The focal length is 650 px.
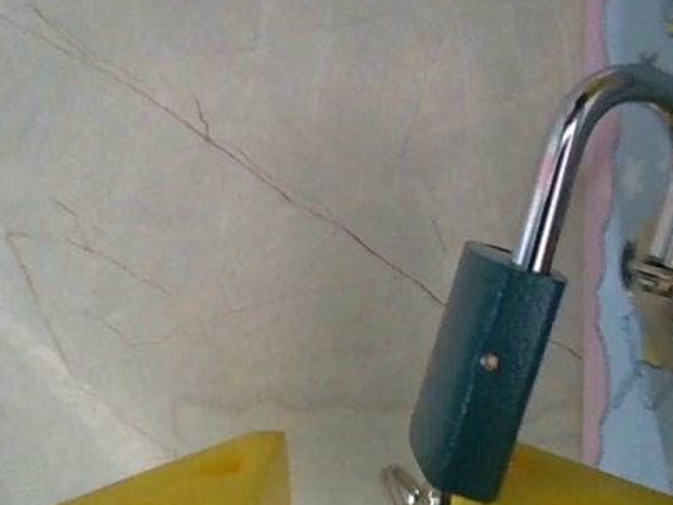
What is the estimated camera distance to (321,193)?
0.382ft

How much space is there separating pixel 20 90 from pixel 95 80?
0.044 ft

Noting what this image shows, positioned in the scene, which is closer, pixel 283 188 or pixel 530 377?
pixel 530 377

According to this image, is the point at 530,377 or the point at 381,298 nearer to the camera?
the point at 530,377

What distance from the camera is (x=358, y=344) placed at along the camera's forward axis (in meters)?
0.12

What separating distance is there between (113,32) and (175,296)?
4.8 centimetres

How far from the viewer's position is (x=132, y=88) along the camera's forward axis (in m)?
0.12

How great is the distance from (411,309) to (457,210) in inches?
0.78

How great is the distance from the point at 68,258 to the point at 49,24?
4.2 cm

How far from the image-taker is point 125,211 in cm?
11.8

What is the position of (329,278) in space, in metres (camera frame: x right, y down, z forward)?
(-0.001, 0.005, 0.118)

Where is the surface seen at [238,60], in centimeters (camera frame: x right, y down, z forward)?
(-1.7, -3.4, 11.4)

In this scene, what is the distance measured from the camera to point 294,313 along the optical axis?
0.12 meters

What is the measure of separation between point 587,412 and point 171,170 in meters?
0.09

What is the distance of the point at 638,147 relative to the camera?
0.10m

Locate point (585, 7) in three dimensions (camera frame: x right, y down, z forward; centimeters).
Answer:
(4.4, -4.3, 11.1)

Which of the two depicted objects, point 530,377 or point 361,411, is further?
point 361,411

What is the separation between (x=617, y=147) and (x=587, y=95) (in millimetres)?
52

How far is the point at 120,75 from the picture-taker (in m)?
0.12

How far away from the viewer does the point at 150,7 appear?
113 millimetres

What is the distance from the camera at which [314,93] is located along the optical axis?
114 mm
